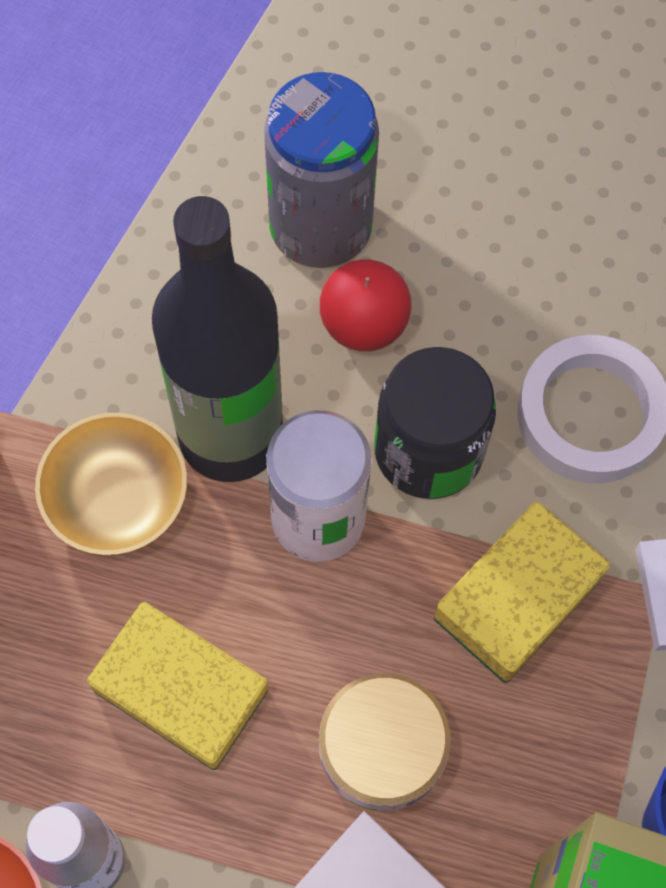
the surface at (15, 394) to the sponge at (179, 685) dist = 33.2 inches.
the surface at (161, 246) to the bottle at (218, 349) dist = 11.0 inches.
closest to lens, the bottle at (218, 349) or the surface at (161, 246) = The bottle at (218, 349).
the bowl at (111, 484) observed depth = 41.2 inches.
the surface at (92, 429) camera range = 41.1 inches.
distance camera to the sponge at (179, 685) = 38.1 inches.
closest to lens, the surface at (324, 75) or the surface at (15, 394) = The surface at (324, 75).
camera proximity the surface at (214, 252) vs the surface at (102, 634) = The surface at (214, 252).
